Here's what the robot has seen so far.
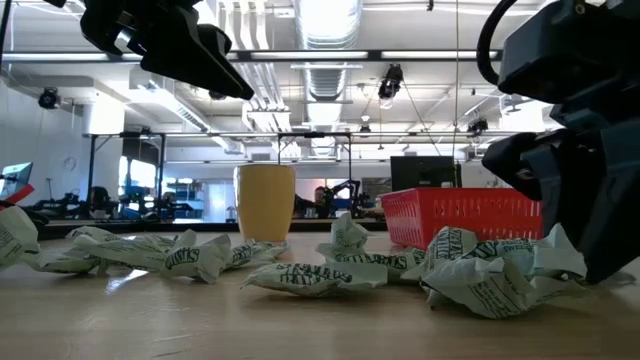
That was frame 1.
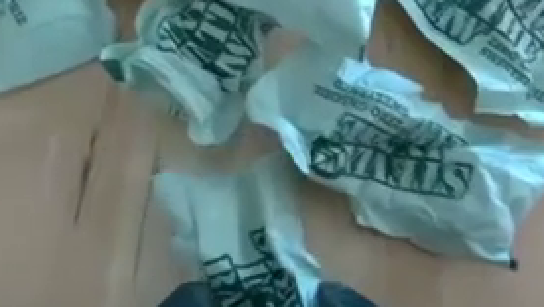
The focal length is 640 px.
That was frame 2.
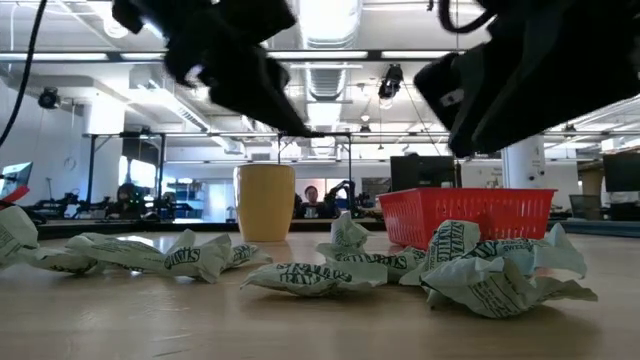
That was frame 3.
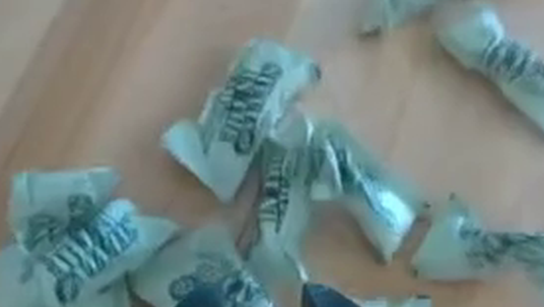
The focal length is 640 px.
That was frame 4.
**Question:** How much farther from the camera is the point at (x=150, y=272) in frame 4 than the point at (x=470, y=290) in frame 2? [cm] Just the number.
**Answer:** 5.6

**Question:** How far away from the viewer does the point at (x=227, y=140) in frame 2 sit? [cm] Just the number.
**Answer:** 11.8

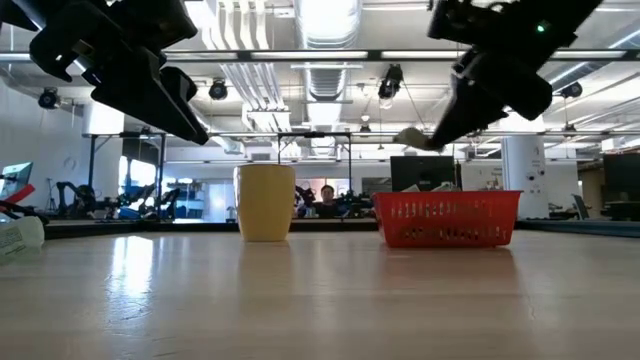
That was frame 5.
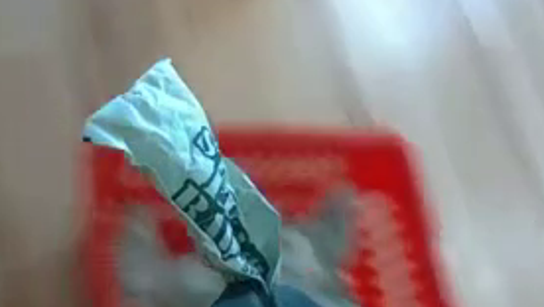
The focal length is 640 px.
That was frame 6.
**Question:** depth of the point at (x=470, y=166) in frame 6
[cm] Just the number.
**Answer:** 32.2

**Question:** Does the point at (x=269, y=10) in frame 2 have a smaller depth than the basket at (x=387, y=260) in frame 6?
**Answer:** Yes

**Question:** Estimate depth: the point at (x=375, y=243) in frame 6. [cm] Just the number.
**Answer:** 22.2

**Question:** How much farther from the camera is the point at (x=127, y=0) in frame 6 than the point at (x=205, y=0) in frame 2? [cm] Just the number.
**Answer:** 13.9

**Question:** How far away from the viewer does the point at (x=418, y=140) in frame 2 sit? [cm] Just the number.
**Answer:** 11.3

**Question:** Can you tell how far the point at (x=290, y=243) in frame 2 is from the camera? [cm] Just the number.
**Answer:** 11.0

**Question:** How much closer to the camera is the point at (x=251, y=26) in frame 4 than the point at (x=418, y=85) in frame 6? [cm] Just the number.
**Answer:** 10.0

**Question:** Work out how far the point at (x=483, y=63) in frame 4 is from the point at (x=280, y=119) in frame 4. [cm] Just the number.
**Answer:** 7.6

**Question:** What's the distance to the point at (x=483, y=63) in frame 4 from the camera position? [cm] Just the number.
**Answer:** 22.4

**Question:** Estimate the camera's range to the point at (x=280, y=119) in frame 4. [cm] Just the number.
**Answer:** 19.6

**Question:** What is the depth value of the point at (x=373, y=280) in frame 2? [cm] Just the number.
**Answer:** 11.2

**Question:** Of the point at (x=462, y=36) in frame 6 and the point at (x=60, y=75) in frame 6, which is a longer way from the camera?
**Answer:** point at (x=462, y=36) in frame 6

